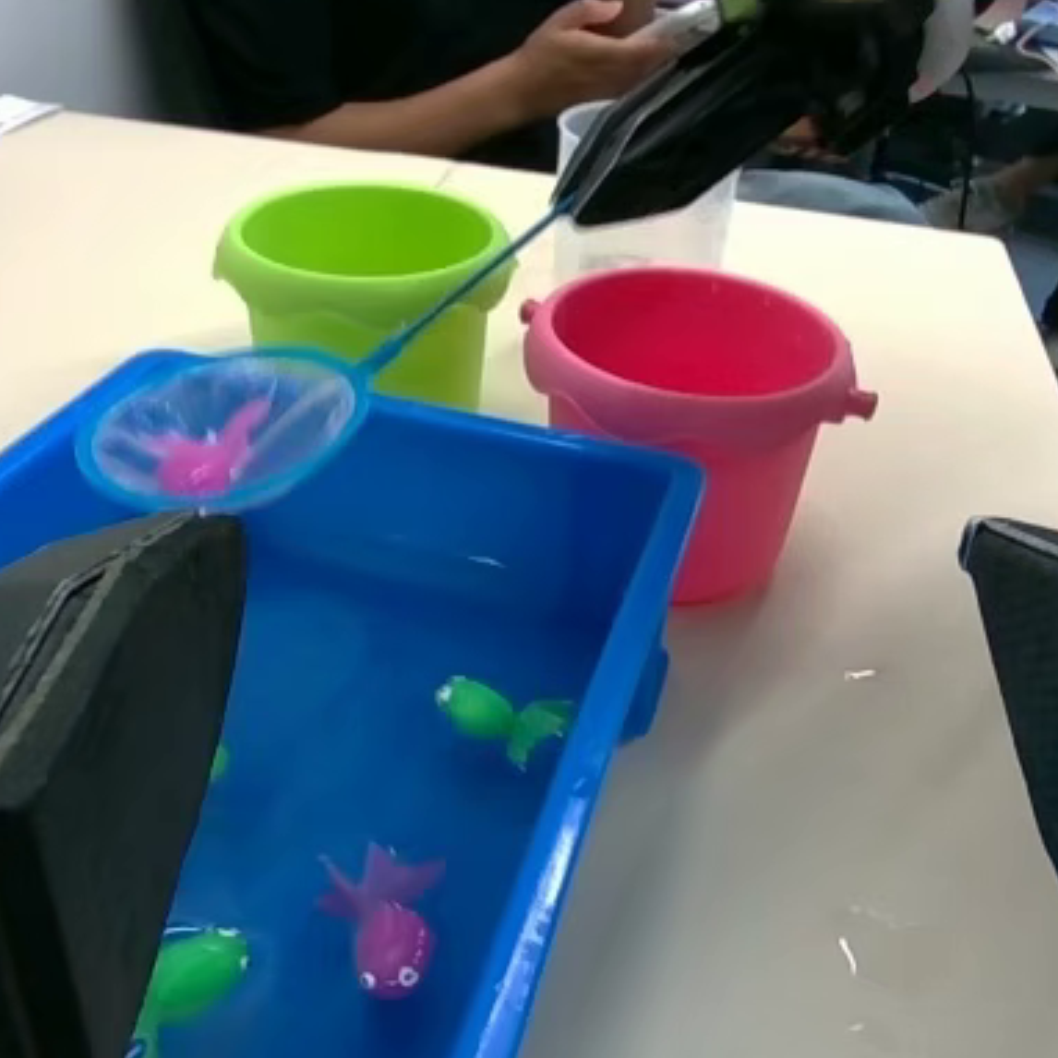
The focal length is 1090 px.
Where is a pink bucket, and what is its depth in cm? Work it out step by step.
Position in the image: (710, 366)
Opposite edges: (622, 273), (794, 515)
Size in the image = √((794 - 622)² + (515 - 273)²) = 297 px
Real size ≈ 11.7 cm
Distance = focal length · real size / size in the image = 1090 · 11.7 / 297 = 42.9 cm
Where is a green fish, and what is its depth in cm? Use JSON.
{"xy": [477, 710], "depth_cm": 31.4}
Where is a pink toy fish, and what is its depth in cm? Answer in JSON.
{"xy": [391, 945], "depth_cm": 25.4}
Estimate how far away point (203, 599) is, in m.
0.087
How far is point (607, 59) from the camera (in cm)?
100.5
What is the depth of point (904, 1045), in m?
0.267
